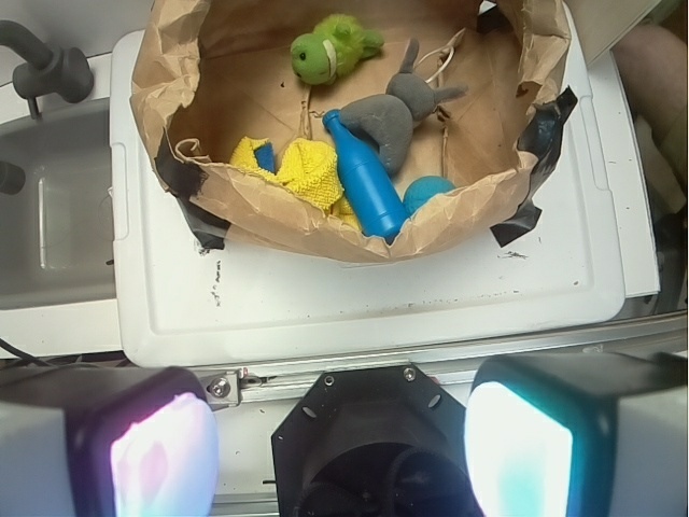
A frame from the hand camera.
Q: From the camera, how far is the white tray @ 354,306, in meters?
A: 0.270 m
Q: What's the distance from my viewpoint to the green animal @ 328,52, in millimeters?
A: 252 mm
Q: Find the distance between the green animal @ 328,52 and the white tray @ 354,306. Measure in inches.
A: 7.4 in
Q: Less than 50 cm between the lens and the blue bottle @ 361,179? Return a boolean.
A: true
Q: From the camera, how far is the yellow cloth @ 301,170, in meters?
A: 0.243 m
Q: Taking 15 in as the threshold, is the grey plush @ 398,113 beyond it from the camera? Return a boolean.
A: false
